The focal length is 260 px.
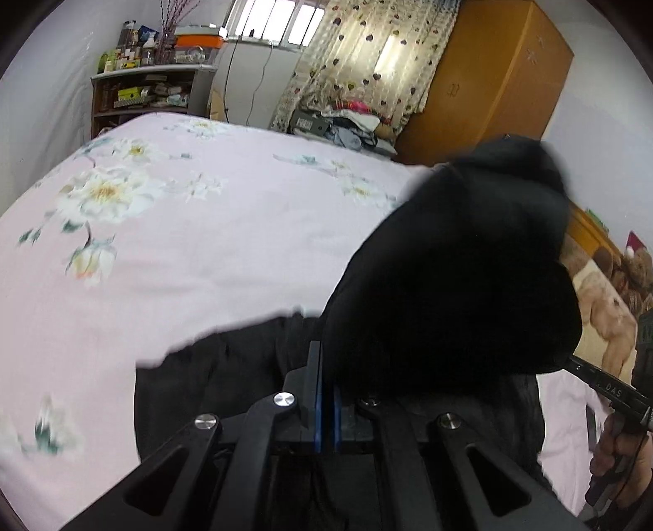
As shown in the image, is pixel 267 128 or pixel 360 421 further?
pixel 267 128

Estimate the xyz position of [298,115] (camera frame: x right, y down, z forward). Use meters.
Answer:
(-0.173, -0.942, 1.401)

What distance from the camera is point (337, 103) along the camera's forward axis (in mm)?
1435

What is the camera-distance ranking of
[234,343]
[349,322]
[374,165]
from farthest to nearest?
[374,165], [234,343], [349,322]

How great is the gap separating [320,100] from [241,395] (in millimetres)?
1823

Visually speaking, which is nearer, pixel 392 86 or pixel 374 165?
pixel 374 165

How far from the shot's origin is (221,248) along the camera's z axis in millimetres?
341

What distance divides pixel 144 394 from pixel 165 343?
0.084 m

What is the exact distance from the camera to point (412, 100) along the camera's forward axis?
4.912 ft

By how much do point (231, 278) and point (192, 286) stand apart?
0.176 feet

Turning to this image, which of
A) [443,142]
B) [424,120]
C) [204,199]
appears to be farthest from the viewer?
[424,120]

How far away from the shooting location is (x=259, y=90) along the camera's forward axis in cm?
142.2

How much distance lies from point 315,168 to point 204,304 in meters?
0.551

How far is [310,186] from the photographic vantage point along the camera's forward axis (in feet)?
1.928

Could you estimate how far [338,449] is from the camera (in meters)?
0.059

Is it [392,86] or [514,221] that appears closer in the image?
[514,221]

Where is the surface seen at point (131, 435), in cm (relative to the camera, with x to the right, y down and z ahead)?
(-16.9, 14.2, 13.3)

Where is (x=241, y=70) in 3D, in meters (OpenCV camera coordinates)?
(-0.563, -1.328, 1.287)

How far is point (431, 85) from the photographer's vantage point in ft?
4.605

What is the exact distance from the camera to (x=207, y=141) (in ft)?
2.070

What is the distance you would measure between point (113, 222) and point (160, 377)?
278mm

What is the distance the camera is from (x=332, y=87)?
1.453m

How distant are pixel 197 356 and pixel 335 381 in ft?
0.455
